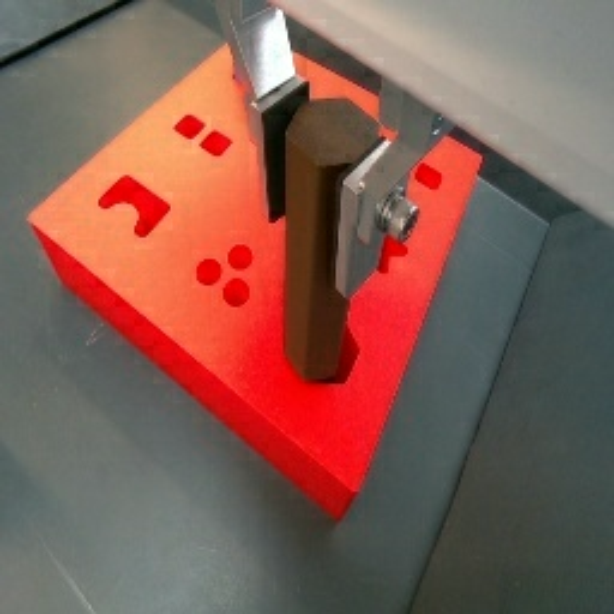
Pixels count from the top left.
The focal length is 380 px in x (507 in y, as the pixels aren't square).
Q: Which of the spot at pixel [200, 104] and the spot at pixel [238, 526] is at the front, depth-wise?
a: the spot at pixel [238, 526]
b: the spot at pixel [200, 104]
A: a
Q: Estimate the distance from the camera to the spot at pixel [15, 207].
a: 12 inches
b: 4 inches
c: 6 inches
A: a
Q: the depth at the spot at pixel [253, 336]?
a: 3 inches
b: 8 inches
c: 5 inches
A: b
Q: Is it the spot at pixel [332, 324] or the spot at pixel [101, 82] that's farther from the camera?
a: the spot at pixel [101, 82]
b: the spot at pixel [332, 324]
A: a
Q: Using depth, how far is the spot at pixel [101, 82] from the spot at pixel [238, 526]?
a: 7 inches
b: 10 inches
c: 5 inches
d: 14 inches
A: d
Q: For this image, is the spot at pixel [533, 111] less than 1 inch away from the camera?
a: Yes
b: No
A: b
Q: What's the length of the vector from the spot at pixel [15, 207] to the spot at pixel [332, 324]?
a: 5 inches
b: 11 inches
A: b
